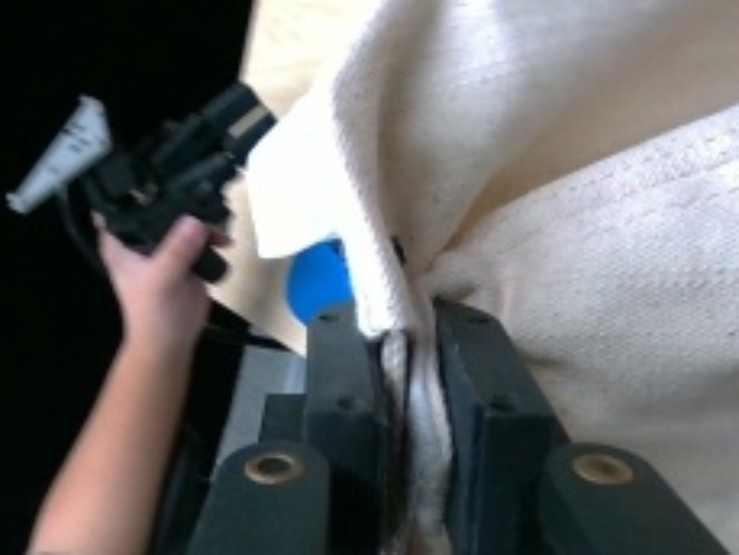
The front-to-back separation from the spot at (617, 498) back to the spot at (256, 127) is 412 mm.
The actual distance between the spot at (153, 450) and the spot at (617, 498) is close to 533 mm.
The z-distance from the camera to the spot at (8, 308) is 1230 mm.
